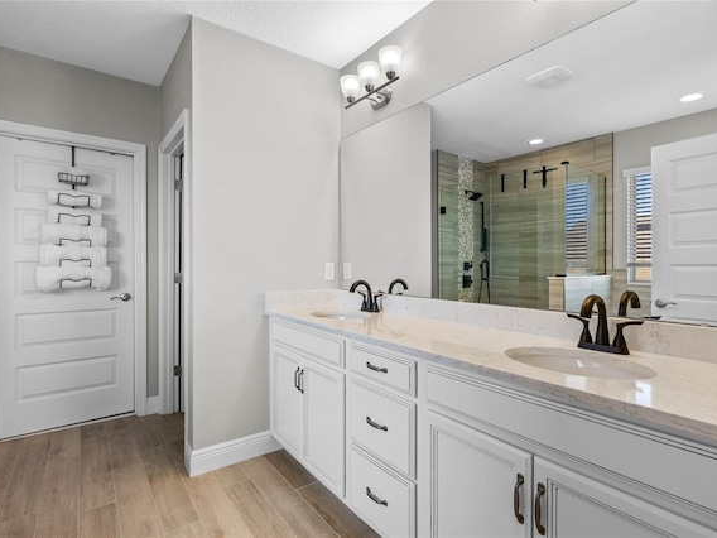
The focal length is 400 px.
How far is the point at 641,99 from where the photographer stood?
1.32 metres

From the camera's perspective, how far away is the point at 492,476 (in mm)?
1114

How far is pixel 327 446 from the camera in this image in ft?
5.99

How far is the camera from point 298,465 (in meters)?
2.27

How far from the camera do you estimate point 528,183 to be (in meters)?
1.69

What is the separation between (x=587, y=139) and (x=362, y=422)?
1.40m

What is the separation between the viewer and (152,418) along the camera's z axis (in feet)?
9.69

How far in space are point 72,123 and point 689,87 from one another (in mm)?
3397

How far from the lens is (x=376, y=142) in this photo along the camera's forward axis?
95.7 inches

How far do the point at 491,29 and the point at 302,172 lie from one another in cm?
134

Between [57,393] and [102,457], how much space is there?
745 mm

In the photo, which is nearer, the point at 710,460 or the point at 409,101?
the point at 710,460

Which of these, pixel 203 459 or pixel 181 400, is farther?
pixel 181 400

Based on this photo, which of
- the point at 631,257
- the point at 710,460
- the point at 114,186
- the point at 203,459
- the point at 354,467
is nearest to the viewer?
the point at 710,460

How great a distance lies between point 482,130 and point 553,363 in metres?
1.10

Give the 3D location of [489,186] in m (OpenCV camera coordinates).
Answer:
(0.61, -0.39, 1.84)

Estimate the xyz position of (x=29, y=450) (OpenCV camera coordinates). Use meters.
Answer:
(-2.00, 1.11, 2.47)

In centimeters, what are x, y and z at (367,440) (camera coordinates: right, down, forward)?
(4, 68, 159)

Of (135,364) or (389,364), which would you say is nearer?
(389,364)

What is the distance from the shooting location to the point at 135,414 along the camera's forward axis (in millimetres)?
3005

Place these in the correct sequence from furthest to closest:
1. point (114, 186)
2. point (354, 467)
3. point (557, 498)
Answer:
point (114, 186)
point (354, 467)
point (557, 498)

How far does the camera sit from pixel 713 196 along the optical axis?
116 centimetres

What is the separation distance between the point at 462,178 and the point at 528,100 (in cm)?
44
